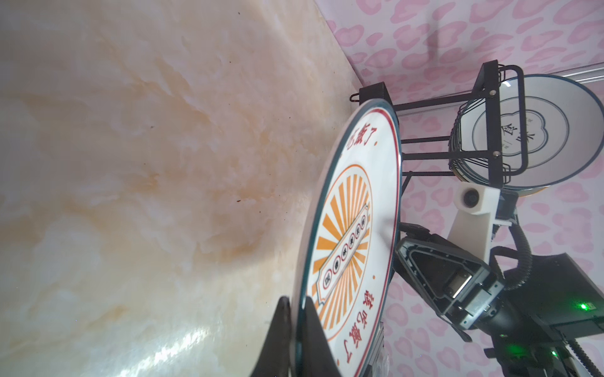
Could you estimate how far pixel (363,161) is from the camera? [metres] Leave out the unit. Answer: 0.154
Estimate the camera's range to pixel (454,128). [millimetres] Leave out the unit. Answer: 426
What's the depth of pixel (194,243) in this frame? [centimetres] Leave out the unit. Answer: 16.3
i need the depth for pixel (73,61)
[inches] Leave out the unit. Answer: 4.3
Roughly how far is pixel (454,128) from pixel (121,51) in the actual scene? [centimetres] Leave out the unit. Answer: 52.3
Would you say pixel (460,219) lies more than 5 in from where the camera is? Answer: yes
